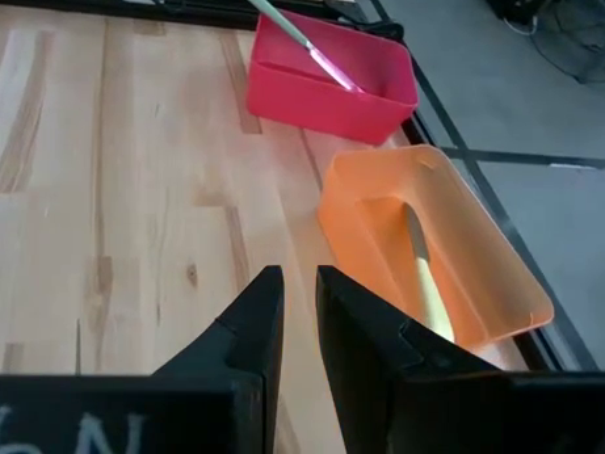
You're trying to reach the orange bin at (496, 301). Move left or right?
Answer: right
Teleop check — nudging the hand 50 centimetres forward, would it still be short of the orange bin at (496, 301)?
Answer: no
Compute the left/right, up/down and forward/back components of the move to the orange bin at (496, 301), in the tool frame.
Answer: 18.6 centimetres to the right, 14.1 centimetres down, 22.4 centimetres forward
